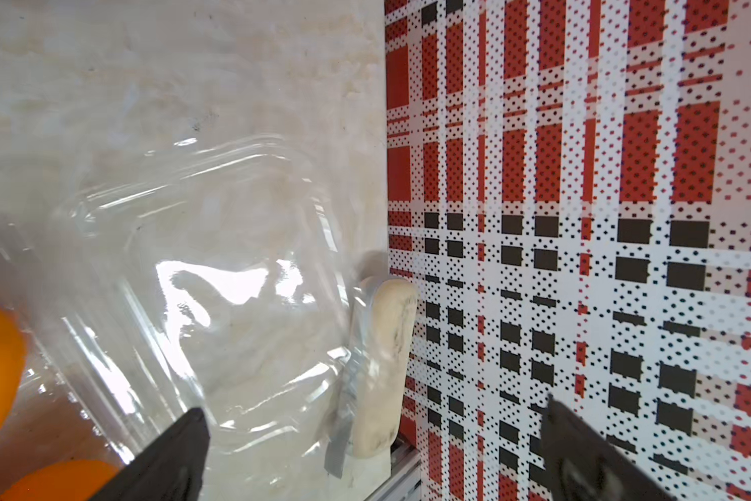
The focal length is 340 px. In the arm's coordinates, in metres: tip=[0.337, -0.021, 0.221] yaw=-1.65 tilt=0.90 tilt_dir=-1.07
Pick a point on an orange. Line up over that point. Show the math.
Orange: at (51, 491)
Going straight down, the gripper lands at: (154, 308)
Offset right in the picture ~ -0.058 m
Offset up in the picture ~ -0.072 m
Picture right, in the arm's axes = (cos(yaw), sin(yaw)) = (cos(-1.65), sin(-1.65)) = (-0.079, -0.997)
Picture up, in the arm's axes = (-sin(yaw), cos(yaw)) = (0.997, -0.079)
Move = offset right * picture right + offset up * picture up = -0.058 * (-0.079, -0.997) + (-0.072) * (0.997, -0.079) = (-0.067, 0.064) m
Goal = tip + move = (0.337, -0.021) + (-0.067, 0.064) = (0.270, 0.043) m
Length of the move = sqrt((-0.067)**2 + 0.064**2) = 0.093 m
Lined up to begin with (within 0.02 m)? 0.093 >= 0.02, so no
